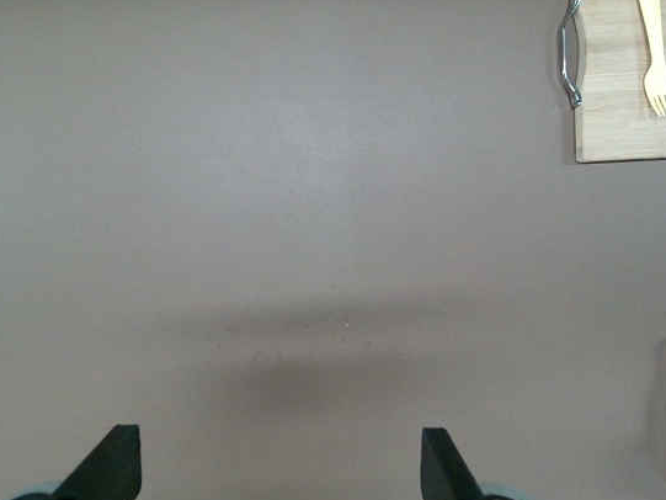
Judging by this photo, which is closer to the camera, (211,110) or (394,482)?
(211,110)

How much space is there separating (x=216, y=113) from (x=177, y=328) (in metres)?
0.25

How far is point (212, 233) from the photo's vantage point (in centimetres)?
53.5

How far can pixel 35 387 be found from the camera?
1.783ft

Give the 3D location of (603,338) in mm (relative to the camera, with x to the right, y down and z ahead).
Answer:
(314, 102, 562)

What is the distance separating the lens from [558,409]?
56.8cm

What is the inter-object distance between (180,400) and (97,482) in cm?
46.6

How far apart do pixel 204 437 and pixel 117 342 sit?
15.2cm

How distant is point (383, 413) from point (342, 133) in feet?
1.07

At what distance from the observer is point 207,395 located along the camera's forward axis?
55.2 centimetres

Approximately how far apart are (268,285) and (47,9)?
38.7 centimetres

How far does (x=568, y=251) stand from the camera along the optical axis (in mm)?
551

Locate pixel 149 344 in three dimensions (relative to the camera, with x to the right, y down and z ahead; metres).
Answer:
(-0.214, 0.110, 0.544)

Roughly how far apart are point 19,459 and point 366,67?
61.4 cm

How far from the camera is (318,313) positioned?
0.55m

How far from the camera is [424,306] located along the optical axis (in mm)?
551

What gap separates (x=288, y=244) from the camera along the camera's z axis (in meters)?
0.54

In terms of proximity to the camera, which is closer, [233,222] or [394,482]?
[233,222]

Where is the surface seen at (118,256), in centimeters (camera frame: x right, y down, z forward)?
(-24.5, 0.8, 53.3)

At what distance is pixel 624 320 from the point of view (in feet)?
1.84

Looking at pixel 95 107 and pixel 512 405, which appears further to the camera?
pixel 512 405
